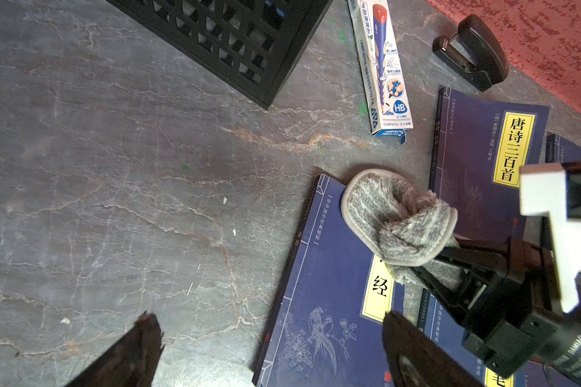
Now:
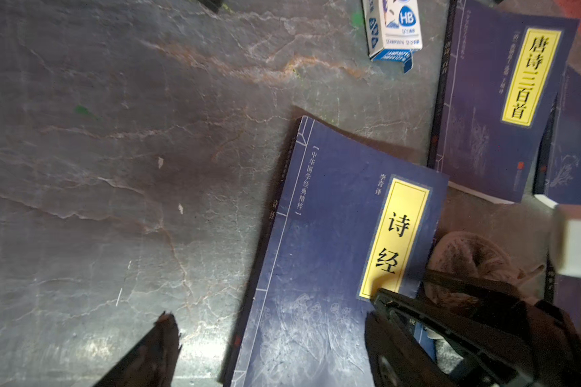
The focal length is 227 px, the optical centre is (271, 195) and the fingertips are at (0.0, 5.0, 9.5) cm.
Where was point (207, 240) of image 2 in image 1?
[249, 256]
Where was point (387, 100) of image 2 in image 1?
[388, 163]
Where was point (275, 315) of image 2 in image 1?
[296, 321]
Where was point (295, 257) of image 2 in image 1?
[313, 276]
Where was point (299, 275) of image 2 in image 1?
[316, 291]
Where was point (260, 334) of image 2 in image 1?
[285, 334]
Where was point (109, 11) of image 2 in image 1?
[206, 112]
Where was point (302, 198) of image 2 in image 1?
[319, 231]
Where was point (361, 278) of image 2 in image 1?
[363, 299]
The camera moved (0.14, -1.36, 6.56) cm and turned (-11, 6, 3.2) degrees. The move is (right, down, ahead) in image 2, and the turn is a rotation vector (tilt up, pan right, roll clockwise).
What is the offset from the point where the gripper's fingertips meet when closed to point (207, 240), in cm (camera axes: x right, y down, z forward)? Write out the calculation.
Match in image 1: (249, 256)
Lens distortion: small
Corrected for the turn = (249, 256) rotated by (11, -6, -3.2) degrees = (228, 213)
Disparity in y = 213 - 240 = -27 px
Pixels from centre = 213 - 195 = 18 px
Depth = (focal length · move down - pixels from centre · move ahead) / disparity = (227 · (-1.36) - 18 · 6.56) / (-27) = (-308.72 - 118.08) / (-27) = -426.8 / (-27) = 15.8 cm
Right of the camera = (x - centre x) · depth / focal length = (207 - 271) · 15.8 / 227 = -4.5 cm
Down from the camera = (y - centre y) · depth / focal length = (240 - 195) · 15.8 / 227 = 3.1 cm
Offset = (right, down, depth) - fingertips = (-4.5, 3.1, 15.8) - (0.0, 5.0, 9.5) = (-4.5, -1.9, 6.3) cm
Is that point where the fingertips would close? no
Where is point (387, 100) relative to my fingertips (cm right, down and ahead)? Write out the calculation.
Match in image 1: (388, 163)
Lens distortion: small
Corrected for the turn = (388, 163) rotated by (11, -6, -3.2) degrees = (361, 113)
Disparity in x = 361 - 387 = -26 px
Pixels from centre = 361 - 271 = 90 px
Depth = (focal length · move right - pixels from centre · move ahead) / disparity = (227 · 0.14 - 90 · 6.56) / (-26) = (31.78 - 590.4) / (-26) = -558.62 / (-26) = 21.5 cm
Right of the camera ≈ 11.0 cm
Down from the camera ≈ -8.5 cm
Offset = (right, down, depth) - fingertips = (11.0, -8.5, 21.5) - (0.0, 5.0, 9.5) = (11.0, -13.5, 12.0) cm
Is that point where the fingertips would close? no
